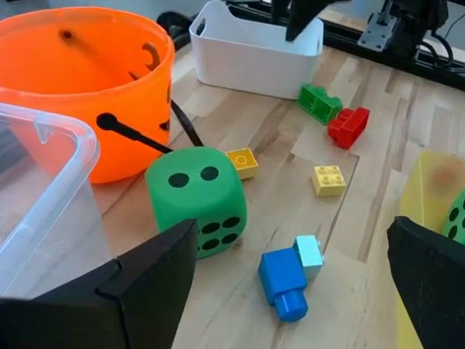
Q: Sweeping your gaze from the left side of the picture, which of the blue brick located at x=282, y=274 or the green die located at x=192, y=179 would you notice later?
A: the blue brick
Q: To line the blue brick located at x=282, y=274 up vertically with the green die located at x=192, y=179 in the picture, must the blue brick located at x=282, y=274 slide to the right?
A: no
Q: If the items were listed from top to bottom as they appear in the image, would the green die located at x=192, y=179 come after the blue brick located at x=282, y=274?
A: no
